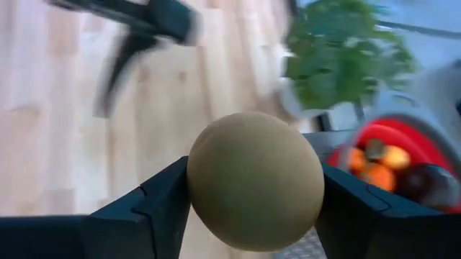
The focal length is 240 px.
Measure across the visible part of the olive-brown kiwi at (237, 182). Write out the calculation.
Actual span ~ 4.7 cm
Edges: (188, 182), (323, 182)
Span in pixels = 323 - 188 = 135 px
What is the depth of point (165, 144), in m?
0.39
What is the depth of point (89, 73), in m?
0.38
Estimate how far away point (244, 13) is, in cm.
52.5
